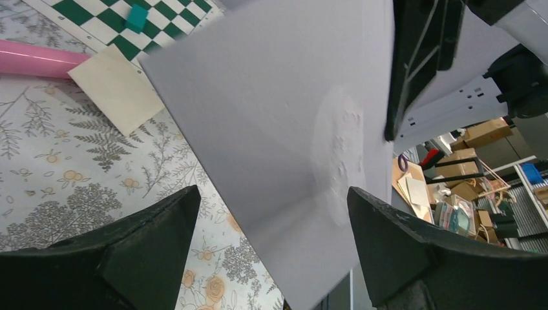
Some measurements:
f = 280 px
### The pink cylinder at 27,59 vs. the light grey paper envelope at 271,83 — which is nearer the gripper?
the light grey paper envelope

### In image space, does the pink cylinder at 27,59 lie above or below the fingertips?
above

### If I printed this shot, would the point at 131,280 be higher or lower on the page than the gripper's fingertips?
lower

